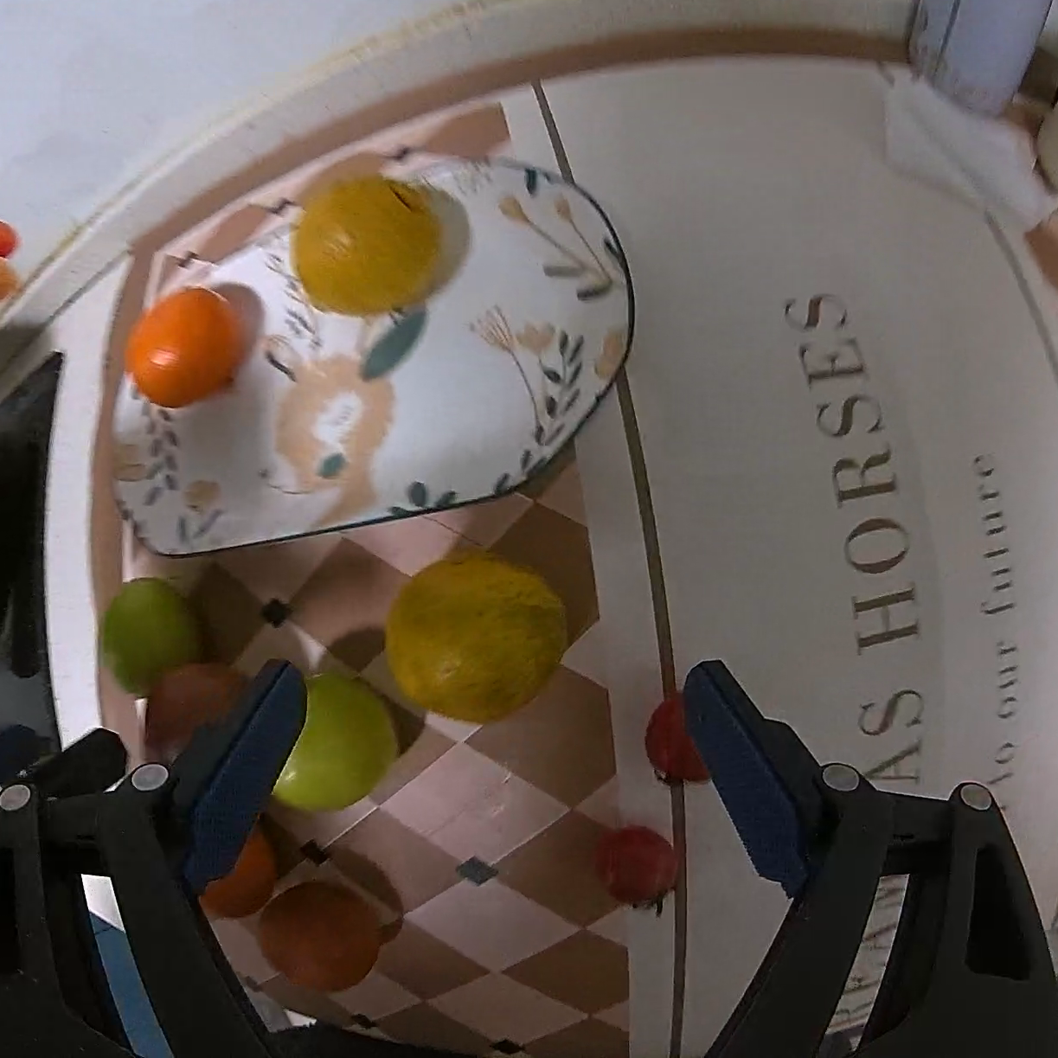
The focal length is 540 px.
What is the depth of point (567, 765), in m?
0.187
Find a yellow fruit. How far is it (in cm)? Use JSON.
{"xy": [475, 630], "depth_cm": 15.0}
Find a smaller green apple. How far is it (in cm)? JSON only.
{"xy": [345, 751], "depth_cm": 16.5}
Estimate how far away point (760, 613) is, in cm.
17.4
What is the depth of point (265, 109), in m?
0.243
